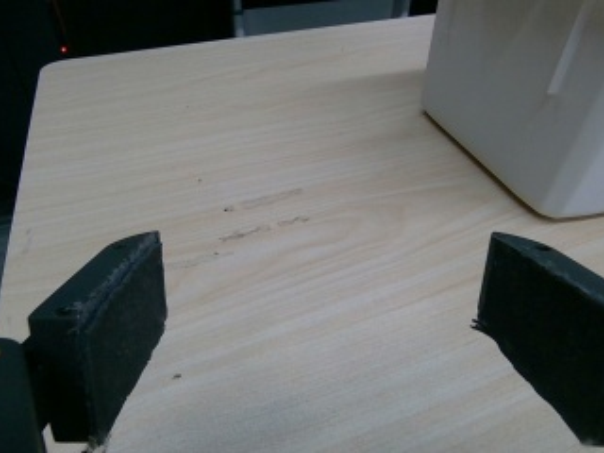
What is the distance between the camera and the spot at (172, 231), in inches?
9.3

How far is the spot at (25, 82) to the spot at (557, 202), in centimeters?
129.3

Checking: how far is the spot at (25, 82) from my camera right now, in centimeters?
108.3

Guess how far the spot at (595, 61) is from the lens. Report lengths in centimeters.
19.9

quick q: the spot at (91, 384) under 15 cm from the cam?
Yes

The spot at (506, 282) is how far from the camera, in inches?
3.5

